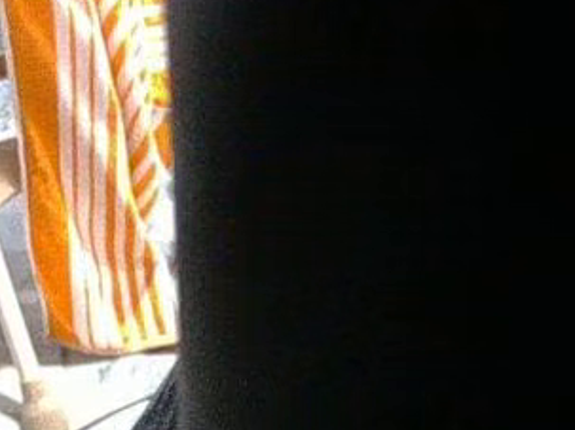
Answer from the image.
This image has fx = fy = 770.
camera range to point [0, 425]: 42.6 inches.
farther item, point [422, 23] vs point [147, 300]: Point [147, 300].
point [259, 368] camera distance: 2.6 inches.
